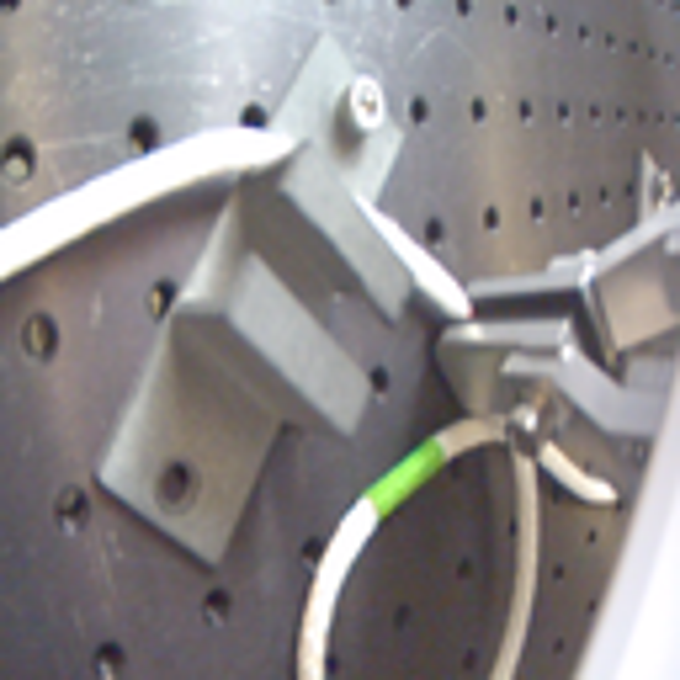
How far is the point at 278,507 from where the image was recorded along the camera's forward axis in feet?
0.39

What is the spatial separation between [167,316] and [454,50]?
0.10 meters

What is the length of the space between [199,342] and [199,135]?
0.102 feet

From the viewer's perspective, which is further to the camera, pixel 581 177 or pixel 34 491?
pixel 581 177

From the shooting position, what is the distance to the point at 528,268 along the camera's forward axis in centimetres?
17.0

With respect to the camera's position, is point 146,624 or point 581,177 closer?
point 146,624

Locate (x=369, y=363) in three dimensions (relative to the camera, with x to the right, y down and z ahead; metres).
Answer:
(0.006, 0.004, 0.132)

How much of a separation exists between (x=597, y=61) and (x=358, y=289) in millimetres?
159

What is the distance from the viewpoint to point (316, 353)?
91 mm

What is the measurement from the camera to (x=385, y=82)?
0.13m

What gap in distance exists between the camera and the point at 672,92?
0.816ft

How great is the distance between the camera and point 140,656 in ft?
0.33

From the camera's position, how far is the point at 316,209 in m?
0.09

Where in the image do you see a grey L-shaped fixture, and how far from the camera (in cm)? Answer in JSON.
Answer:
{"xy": [273, 326], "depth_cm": 8.6}

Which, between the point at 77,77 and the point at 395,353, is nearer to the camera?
the point at 77,77

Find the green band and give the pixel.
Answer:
(411, 486)

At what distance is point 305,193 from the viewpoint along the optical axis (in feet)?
0.29

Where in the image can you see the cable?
[124, 188]

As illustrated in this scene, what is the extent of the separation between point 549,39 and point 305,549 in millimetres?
151

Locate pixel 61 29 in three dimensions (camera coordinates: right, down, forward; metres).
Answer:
(-0.052, -0.044, 0.088)
